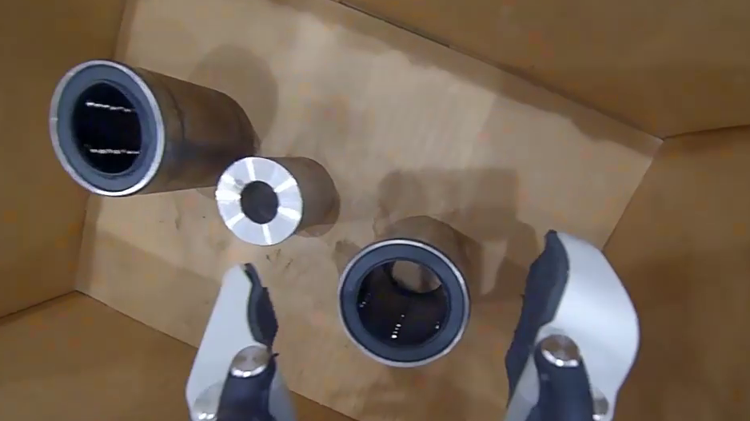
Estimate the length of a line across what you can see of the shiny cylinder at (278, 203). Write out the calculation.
Real size: about 3.4 cm
Edge pixels: (261, 157), (290, 235)
Size in pixels = sqrt((290 - 261)^2 + (235 - 157)^2) = 83 px
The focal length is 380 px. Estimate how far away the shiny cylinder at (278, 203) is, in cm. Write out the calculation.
Depth = focal length * real size / size in pixels = 380 * 3.4 / 83 = 15.6 cm
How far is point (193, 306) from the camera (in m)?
0.234
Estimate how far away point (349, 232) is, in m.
0.211
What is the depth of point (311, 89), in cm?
19.4
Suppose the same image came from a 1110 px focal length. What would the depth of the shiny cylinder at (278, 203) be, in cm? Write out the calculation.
Depth = focal length * real size / size in pixels = 1110 * 3.4 / 83 = 45.5 cm
